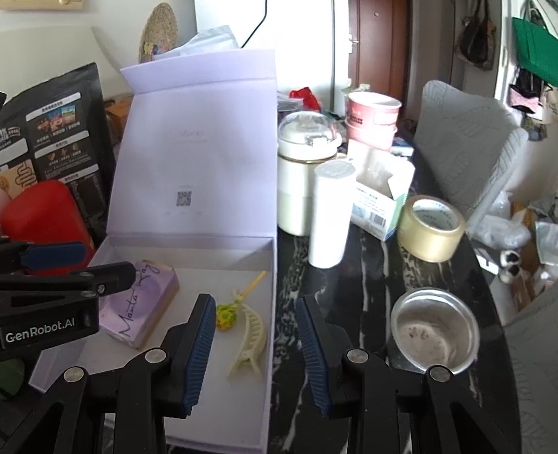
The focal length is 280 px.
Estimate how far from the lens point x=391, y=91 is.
128.1 in
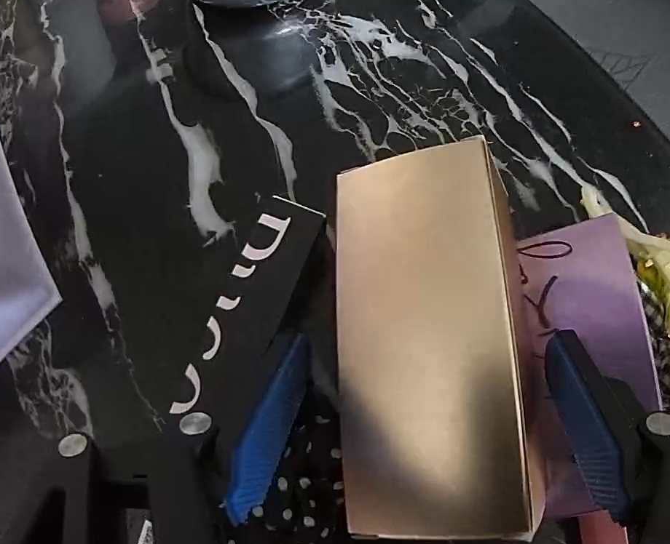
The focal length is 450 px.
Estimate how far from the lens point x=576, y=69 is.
7.6 in
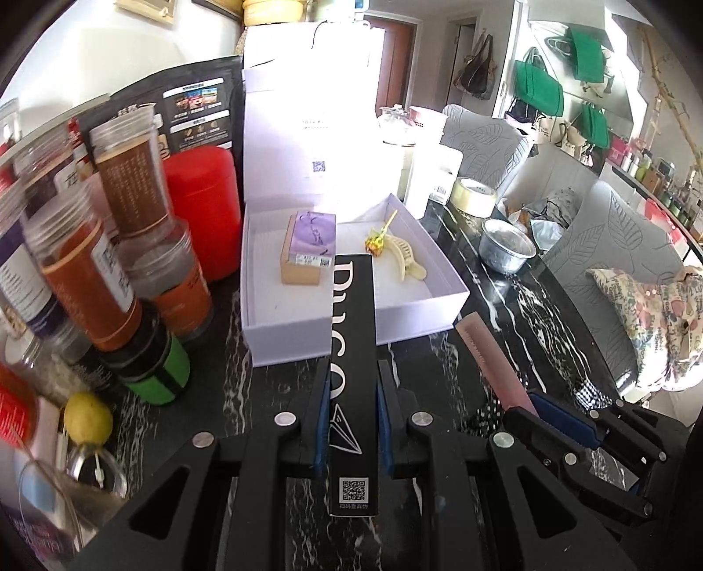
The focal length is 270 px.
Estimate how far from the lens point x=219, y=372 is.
9.2 in
